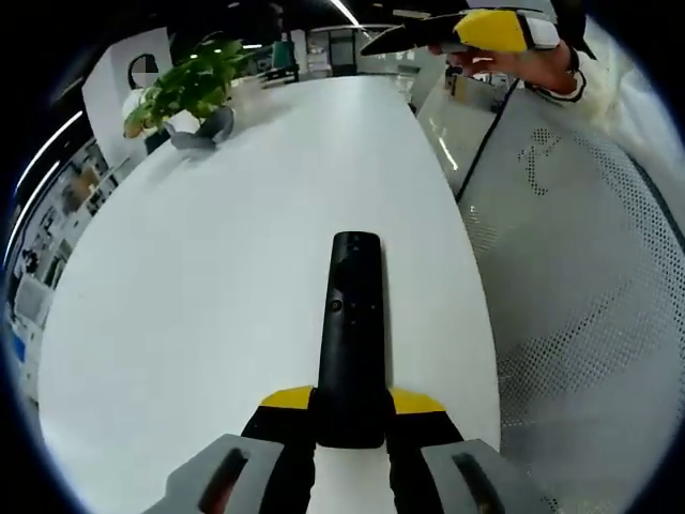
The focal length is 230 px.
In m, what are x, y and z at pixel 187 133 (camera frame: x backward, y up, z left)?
(-0.304, 0.294, 0.345)

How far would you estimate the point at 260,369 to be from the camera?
0.13m

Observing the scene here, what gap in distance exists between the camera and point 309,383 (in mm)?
129

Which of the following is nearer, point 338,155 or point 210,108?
point 338,155

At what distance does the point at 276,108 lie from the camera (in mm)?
522

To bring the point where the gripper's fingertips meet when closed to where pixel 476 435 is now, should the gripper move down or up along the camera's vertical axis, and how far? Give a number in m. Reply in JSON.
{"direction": "down", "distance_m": 0.051}

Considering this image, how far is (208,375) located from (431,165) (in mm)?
331

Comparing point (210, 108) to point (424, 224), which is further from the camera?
point (210, 108)

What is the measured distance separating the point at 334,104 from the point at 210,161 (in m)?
0.36

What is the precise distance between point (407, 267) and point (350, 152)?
20.8cm

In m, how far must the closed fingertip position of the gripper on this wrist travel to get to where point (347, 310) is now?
0.03

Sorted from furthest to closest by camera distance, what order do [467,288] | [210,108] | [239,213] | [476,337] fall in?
[210,108] > [239,213] > [467,288] > [476,337]

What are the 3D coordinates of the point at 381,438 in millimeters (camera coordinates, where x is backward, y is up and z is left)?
(-89, -80, -13)

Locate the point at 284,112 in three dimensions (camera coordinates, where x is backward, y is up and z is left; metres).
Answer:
(-0.474, 0.435, 0.187)

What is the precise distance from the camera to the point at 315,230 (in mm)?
201

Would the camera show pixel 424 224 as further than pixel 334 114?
No

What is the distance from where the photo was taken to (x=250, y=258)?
18.9cm

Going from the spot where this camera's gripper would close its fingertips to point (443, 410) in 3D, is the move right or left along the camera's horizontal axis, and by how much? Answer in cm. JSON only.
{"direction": "right", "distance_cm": 4.0}

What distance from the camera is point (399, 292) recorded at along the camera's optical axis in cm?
16.1

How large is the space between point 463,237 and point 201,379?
250 mm

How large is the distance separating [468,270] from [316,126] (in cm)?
38.6

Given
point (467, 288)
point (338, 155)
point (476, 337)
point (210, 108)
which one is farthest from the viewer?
point (210, 108)

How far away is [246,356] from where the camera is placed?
0.459 feet

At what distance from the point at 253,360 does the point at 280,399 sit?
0.06 m

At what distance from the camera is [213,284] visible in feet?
0.58

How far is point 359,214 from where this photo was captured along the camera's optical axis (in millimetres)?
210

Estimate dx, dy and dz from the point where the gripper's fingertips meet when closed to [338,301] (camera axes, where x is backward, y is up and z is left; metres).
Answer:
(-0.007, 0.035, 0.006)
